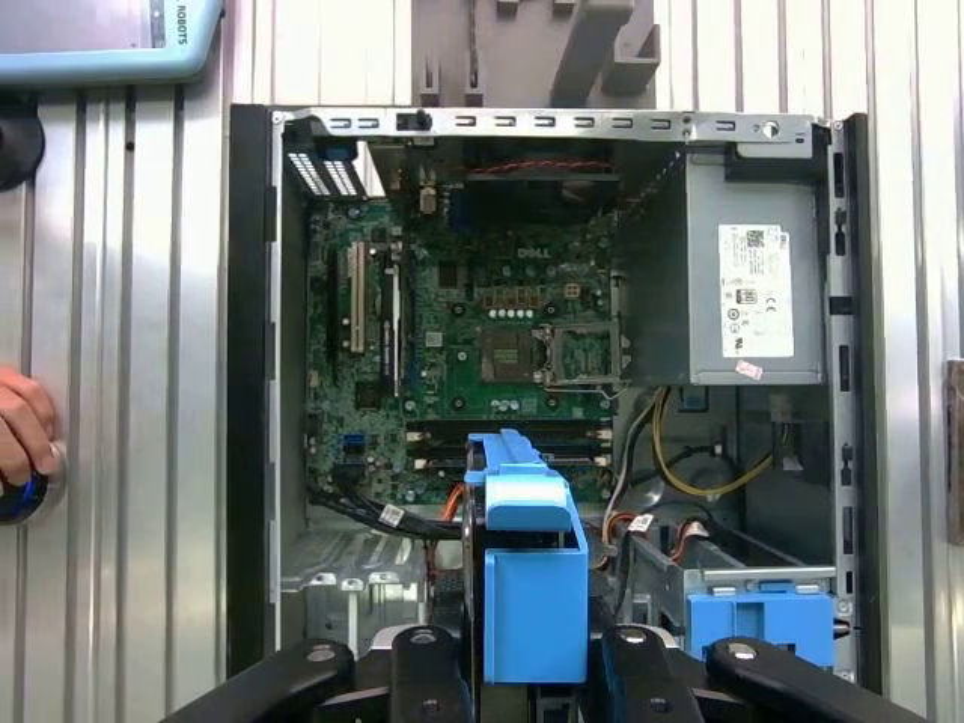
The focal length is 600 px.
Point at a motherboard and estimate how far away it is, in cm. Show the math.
Pixel: (449, 332)
Edges: (463, 472), (466, 228)
Size in the image = √((466 − 463)² + (472 − 228)²) = 244 px
Real size ≈ 19.4 cm
Distance = focal length × real size / size in the image = 600 × 19.4 / 244 = 47.7 cm
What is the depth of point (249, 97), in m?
0.501
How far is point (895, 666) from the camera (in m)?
0.507
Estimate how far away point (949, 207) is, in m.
0.521
